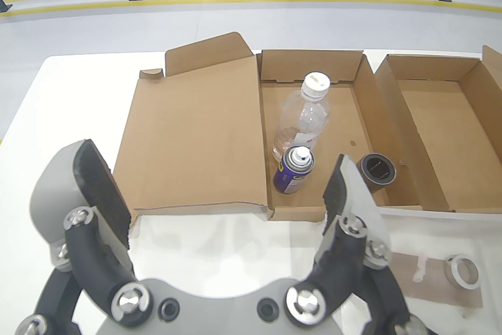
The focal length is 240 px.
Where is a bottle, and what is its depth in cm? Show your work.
Position in the image: (304, 115)
Opposite edges: (281, 112), (325, 124)
Apparent span = √((325 - 281)² + (124 - 112)²) = 46 px
True span ≈ 6.0 cm
Depth = focal length × true span / apparent span = 240 × 6.0 / 46 = 31.3 cm
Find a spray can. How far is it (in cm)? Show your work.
Position in the image: (296, 164)
Opposite edges: (279, 161), (305, 176)
Apparent span = √((305 - 279)² + (176 - 161)²) = 30 px
True span ≈ 3.9 cm
Depth = focal length × true span / apparent span = 240 × 3.9 / 30 = 31.2 cm
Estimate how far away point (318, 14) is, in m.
1.982
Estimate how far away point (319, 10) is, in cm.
201.7
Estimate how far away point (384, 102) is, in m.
0.404
